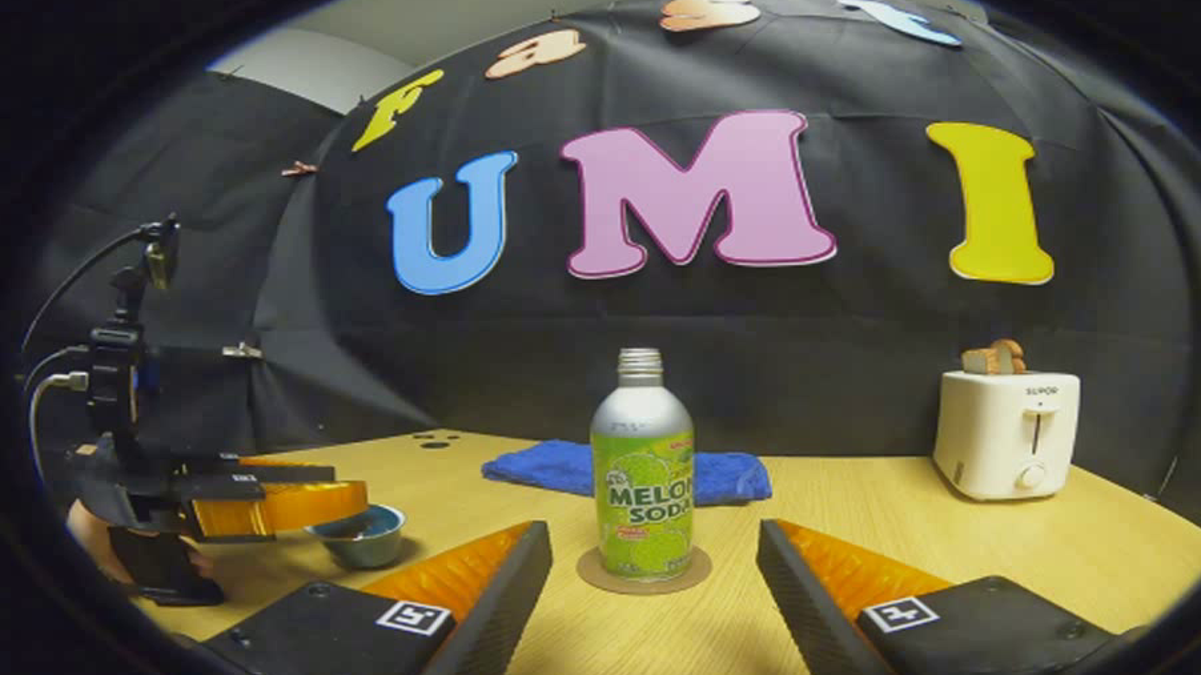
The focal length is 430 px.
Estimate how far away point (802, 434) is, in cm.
57.8
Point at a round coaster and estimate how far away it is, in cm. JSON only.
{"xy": [641, 587], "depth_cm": 25.9}
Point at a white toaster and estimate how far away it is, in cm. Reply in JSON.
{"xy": [1007, 412], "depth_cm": 31.5}
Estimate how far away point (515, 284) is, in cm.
65.4
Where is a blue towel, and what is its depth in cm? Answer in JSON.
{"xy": [551, 467], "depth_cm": 51.4}
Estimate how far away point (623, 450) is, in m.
0.260
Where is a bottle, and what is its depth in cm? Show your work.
Location: (641, 425)
Edge pixels: (593, 464), (693, 464)
Span in the image = 693 − 593 = 100 px
Physical span ≈ 6.5 cm
Depth = focal length × physical span / span in the image = 430 × 6.5 / 100 = 27.9 cm
